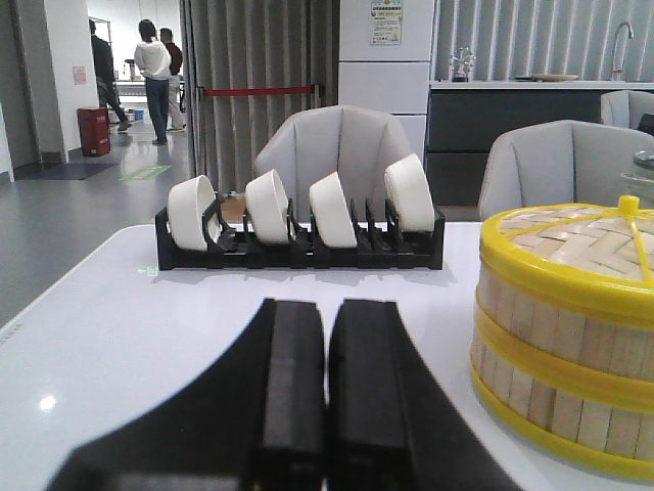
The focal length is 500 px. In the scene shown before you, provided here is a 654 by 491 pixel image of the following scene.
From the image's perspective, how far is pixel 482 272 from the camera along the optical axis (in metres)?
0.429

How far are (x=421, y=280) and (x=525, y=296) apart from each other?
1.023ft

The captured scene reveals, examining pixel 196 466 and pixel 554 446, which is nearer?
pixel 196 466

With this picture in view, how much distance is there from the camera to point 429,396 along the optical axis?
8.4cm

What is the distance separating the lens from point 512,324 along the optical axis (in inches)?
15.09

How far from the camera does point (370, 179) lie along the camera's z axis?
150.3 centimetres

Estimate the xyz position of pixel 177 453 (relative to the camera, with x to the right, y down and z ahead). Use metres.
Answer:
(-0.020, 0.030, 0.066)

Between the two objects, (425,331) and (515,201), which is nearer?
(425,331)

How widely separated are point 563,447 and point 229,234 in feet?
1.798

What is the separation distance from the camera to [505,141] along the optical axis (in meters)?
1.096

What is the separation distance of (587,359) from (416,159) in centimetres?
43.2

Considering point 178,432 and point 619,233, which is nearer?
point 178,432

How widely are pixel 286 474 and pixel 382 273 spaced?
0.636m

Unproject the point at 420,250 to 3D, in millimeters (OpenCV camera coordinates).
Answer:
(134, 40, 725)

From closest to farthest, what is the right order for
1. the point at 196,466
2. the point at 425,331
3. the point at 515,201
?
the point at 196,466
the point at 425,331
the point at 515,201

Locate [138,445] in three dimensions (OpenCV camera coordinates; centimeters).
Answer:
(-2.5, 2.9, 6.7)

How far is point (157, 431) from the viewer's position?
70 millimetres

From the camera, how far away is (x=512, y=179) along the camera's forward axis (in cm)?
105.1

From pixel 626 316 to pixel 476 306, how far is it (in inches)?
5.46

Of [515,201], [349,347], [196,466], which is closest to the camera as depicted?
[196,466]

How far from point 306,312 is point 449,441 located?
43mm

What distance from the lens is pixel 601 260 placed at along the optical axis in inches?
13.69

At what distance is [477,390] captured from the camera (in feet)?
1.419
